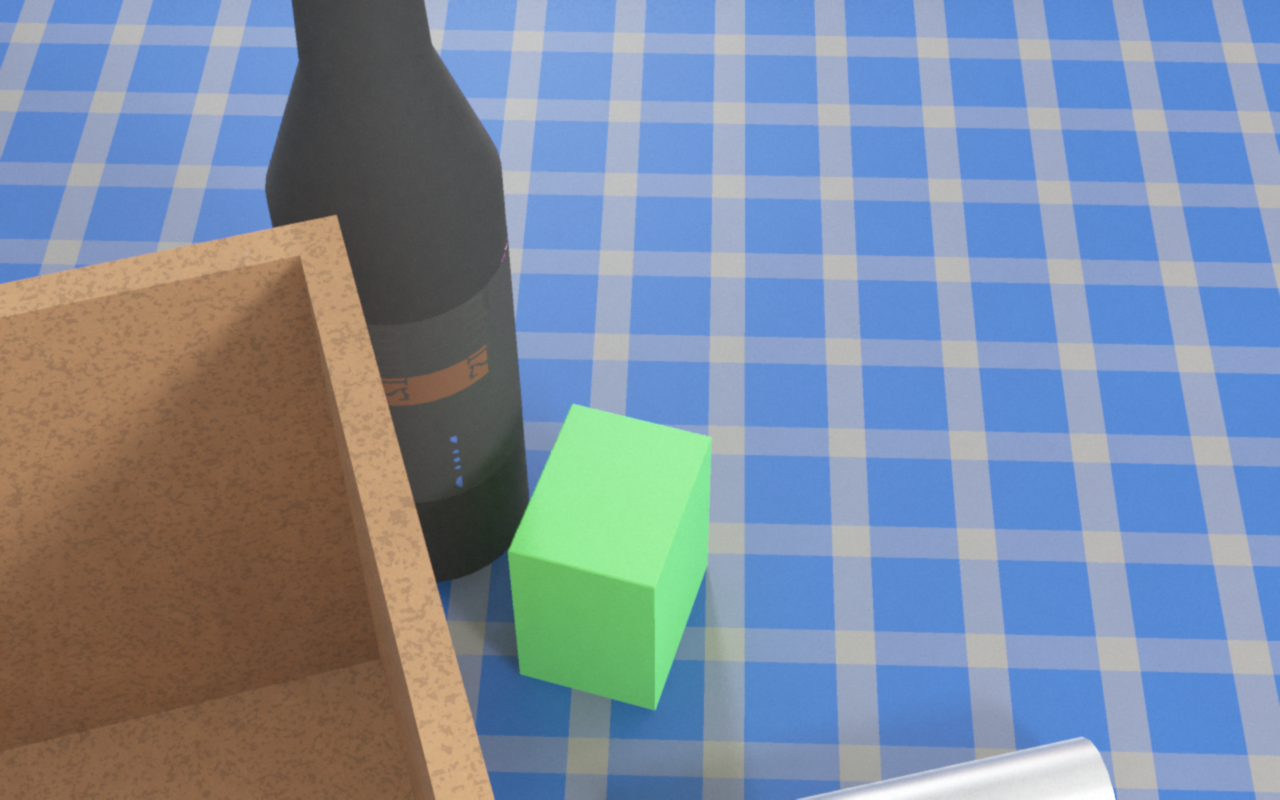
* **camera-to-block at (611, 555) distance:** 52.7 cm
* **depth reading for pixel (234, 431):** 48.6 cm
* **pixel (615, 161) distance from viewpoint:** 71.1 cm
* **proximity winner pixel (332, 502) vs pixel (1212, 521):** pixel (332, 502)
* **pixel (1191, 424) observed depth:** 63.3 cm
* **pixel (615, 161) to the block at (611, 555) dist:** 22.2 cm
